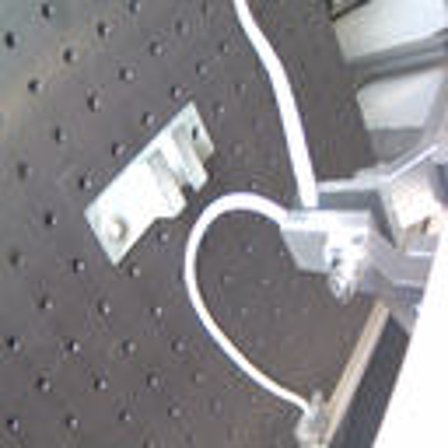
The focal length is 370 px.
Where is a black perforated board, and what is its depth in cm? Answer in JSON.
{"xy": [92, 355], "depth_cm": 20.6}
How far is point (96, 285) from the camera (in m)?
0.206
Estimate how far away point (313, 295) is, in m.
0.318
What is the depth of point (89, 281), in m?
0.204
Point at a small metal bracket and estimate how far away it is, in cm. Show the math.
Position in the image: (148, 187)
Endpoints: (98, 244), (207, 135)
Size in the image = sqrt((207 - 98)^2 + (244 - 135)^2) = 154 px
Actual size ≈ 8.9 cm
Depth = focal length * actual size / size in the image = 370 * 8.9 / 154 = 21.4 cm
